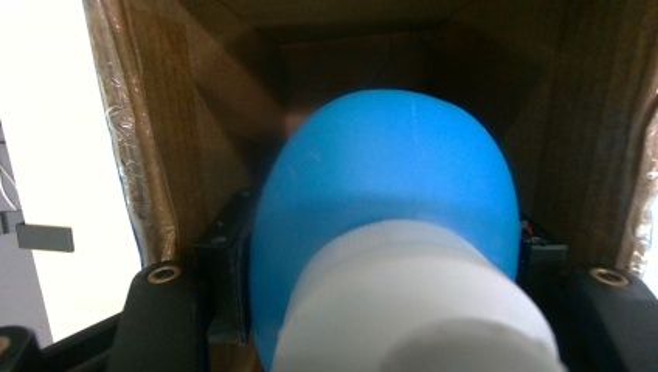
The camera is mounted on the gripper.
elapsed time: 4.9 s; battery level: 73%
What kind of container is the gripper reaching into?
A cardboard box

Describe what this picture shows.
A black robotic gripper holds a smooth blue object with a white cap-like end over an open brown cardboard box.

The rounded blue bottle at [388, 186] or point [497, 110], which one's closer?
The rounded blue bottle at [388, 186] is nearer.

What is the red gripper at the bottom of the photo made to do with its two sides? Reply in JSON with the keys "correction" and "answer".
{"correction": "The gripper is black, not red.", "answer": "Its two sides grip an object between them."}

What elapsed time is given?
The elapsed time given is 4.9 s.

